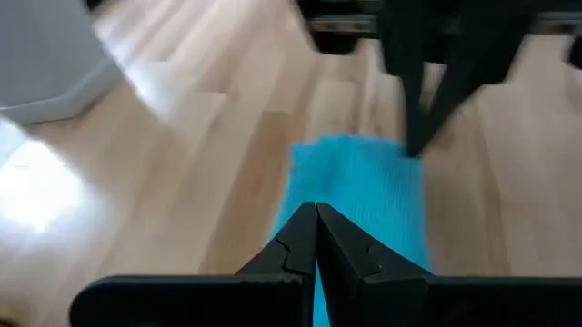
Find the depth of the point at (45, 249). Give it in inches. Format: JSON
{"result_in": 8.2}
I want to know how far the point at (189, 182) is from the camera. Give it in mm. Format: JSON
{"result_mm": 230}
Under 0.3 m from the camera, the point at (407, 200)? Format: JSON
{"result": true}
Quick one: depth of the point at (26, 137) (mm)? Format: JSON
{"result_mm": 282}
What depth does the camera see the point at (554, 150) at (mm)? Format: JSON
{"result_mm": 212}
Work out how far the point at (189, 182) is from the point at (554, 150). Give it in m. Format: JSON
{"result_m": 0.273}
